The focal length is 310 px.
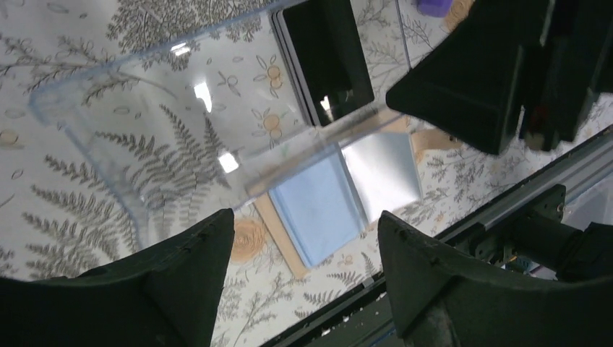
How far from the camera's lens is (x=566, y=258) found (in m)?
0.372

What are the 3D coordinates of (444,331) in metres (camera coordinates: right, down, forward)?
(0.033, 0.037, 0.074)

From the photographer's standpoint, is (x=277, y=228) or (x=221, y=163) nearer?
(x=221, y=163)

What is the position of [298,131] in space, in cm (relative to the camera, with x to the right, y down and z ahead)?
(-0.8, -3.6, 25.2)

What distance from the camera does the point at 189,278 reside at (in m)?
0.092

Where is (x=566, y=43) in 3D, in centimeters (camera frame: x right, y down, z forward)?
(9.4, -4.9, 11.2)

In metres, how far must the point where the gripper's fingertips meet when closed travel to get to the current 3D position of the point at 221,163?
0.106

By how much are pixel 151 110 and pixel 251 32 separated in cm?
8.6

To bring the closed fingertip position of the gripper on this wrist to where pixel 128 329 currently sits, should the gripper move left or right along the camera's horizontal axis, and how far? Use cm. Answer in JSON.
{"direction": "left", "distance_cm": 3.4}

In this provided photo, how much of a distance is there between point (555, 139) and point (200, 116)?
0.199 meters

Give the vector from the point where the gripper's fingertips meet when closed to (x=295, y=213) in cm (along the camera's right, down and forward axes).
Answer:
(-0.8, 1.2, 10.8)

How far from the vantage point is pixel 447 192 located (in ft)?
1.173

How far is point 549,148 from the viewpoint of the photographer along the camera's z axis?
0.129 meters

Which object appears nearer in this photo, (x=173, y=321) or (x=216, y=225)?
(x=173, y=321)

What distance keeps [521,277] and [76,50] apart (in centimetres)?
23.0

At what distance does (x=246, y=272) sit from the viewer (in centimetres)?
26.6

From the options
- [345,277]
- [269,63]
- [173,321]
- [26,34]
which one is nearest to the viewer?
[173,321]

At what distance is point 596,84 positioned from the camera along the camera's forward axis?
11.1cm

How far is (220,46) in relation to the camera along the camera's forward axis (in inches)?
8.21

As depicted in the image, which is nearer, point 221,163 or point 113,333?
point 113,333

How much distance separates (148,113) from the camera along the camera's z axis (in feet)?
0.656

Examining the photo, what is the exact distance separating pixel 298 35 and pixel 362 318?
29.9 centimetres

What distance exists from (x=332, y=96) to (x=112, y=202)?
17.5 cm

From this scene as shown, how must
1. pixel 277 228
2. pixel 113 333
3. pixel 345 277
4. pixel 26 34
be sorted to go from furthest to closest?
pixel 345 277, pixel 277 228, pixel 26 34, pixel 113 333

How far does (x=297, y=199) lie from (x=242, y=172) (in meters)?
0.049

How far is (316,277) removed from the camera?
0.995 feet

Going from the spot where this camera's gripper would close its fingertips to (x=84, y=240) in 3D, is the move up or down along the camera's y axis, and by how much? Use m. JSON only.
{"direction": "down", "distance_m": 0.023}
